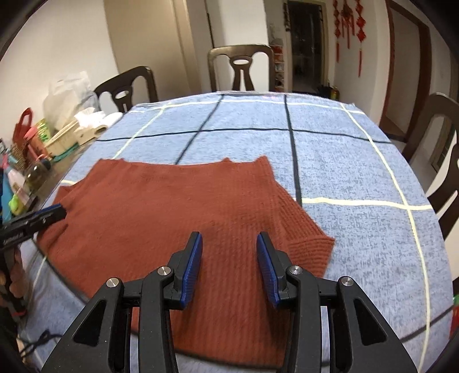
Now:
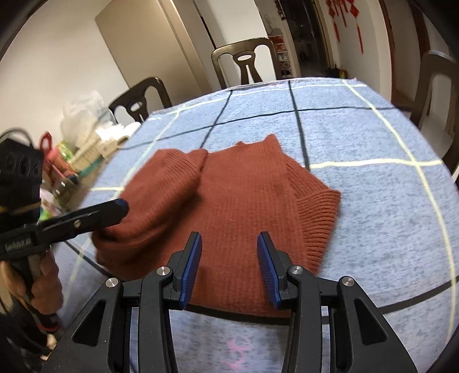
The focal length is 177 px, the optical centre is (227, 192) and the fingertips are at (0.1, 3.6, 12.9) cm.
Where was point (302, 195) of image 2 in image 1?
[293, 237]
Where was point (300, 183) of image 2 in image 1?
[292, 222]
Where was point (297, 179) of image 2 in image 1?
[288, 216]
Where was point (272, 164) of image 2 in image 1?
[262, 194]
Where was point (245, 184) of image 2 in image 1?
[231, 215]
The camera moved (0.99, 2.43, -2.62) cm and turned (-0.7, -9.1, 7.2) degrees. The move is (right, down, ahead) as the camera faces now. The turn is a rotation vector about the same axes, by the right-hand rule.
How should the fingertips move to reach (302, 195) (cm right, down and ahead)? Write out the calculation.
Same point in image 1: (293, 237)
Lens distortion: too large to triangulate
Estimated depth: about 14.7 cm
Right of the camera: about 6.6 cm
Down from the camera: about 0.2 cm
From the fingertips = (right, down, depth) - fingertips = (6.6, 0.2, 14.7) - (0.1, 3.6, 12.9) = (6.5, -3.4, 1.8) cm
Between the fingers? no
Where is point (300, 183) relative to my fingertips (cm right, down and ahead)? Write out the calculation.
Same point in image 1: (292, 222)
Lens distortion: small
With the camera's turn undone = (292, 222) rotated by (0.7, 9.1, -7.2) degrees = (329, 211)
Parallax in x = 329 - 300 = 29 px
Pixels from centre = 329 - 227 = 102 px
Depth = (focal length * move right - pixels from centre * move ahead) / parallax = (177 * 0.99 - 102 * (-2.62)) / 29 = (175.23 - (-267.24)) / 29 = 442.47 / 29 = 15.3 cm
Right of the camera: about 6.7 cm
Down from the camera: about -0.9 cm
From the fingertips = (right, down, depth) - fingertips = (6.7, -0.9, 15.3) - (0.1, 3.6, 12.9) = (6.6, -4.5, 2.4) cm
Between the fingers? no
